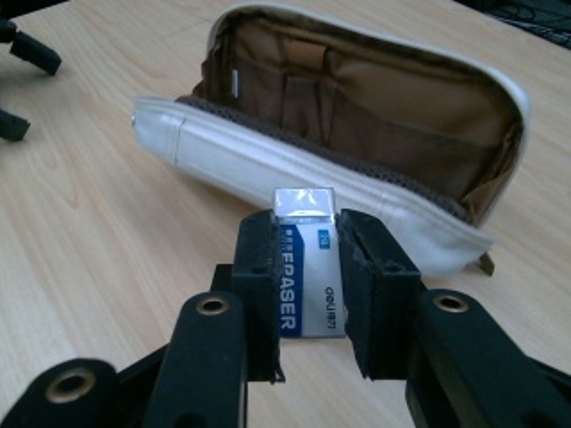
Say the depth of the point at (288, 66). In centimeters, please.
26.2 centimetres
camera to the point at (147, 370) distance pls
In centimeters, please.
6.6 centimetres
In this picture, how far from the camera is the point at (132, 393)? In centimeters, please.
6.3 centimetres
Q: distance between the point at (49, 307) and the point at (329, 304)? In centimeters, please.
21.0 centimetres
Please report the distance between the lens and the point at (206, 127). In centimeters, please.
20.7 centimetres
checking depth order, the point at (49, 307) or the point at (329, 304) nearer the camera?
the point at (329, 304)
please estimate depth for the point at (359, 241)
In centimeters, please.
8.9 centimetres
